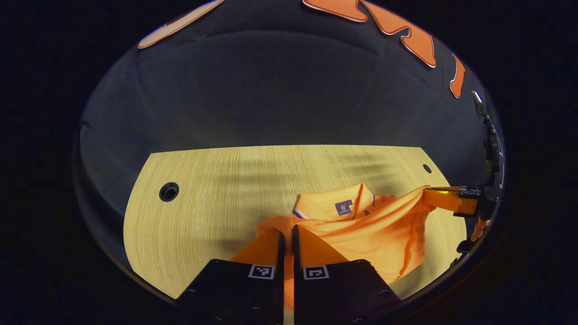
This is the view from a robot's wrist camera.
how about point [341, 122], is it farther than 0.2 m from the camera
yes
Any idea how far point [268, 123] is from point [354, 252]?
The straight-line distance between point [268, 123] and point [354, 252] is 0.349 m.
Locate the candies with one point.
I can't spot any candies.
Is there a wooden table in view?
yes
